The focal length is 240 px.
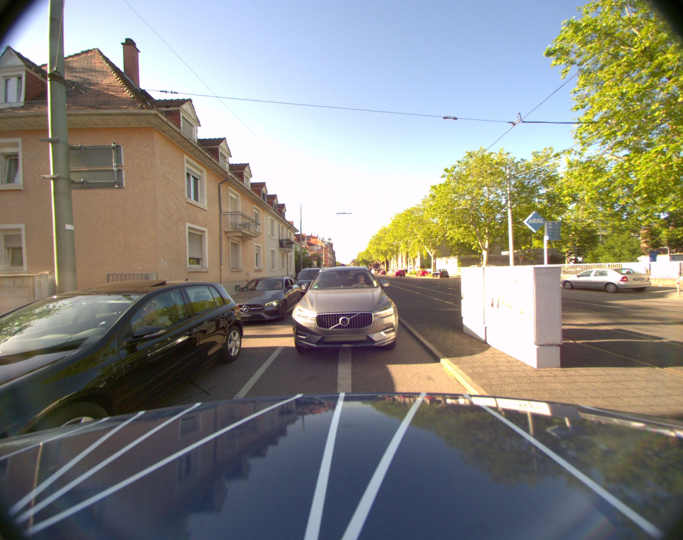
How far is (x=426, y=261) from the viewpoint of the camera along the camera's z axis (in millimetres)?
68021

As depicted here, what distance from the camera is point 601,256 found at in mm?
24252

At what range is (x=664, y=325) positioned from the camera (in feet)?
19.5

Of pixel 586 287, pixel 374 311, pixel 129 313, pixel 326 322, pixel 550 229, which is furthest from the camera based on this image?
pixel 550 229

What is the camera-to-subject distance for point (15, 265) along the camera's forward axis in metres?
9.71

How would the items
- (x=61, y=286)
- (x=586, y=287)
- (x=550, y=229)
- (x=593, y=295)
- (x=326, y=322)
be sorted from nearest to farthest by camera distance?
(x=326, y=322) → (x=61, y=286) → (x=593, y=295) → (x=586, y=287) → (x=550, y=229)

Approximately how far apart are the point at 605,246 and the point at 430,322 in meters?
27.0

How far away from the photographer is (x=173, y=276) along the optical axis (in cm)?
1018

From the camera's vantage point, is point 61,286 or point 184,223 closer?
point 61,286

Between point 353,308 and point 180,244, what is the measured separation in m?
10.0

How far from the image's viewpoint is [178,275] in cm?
1051

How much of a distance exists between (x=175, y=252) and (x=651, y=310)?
698 inches

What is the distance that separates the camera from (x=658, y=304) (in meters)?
9.70

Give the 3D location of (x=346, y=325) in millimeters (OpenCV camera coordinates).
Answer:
(58, 828, 3777)

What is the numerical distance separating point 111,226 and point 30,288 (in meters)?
4.29

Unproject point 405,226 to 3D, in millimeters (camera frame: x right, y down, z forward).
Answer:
(11871, -8780, 45438)

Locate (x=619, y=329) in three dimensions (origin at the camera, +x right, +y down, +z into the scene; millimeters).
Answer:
(6537, 1333, 5673)

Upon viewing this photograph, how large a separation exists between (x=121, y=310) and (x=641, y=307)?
14566 millimetres

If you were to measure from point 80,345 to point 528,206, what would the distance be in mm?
35798

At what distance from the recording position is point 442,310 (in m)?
8.60

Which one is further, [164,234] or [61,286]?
[164,234]

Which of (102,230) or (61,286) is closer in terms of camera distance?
(61,286)

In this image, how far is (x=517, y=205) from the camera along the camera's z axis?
26.7m
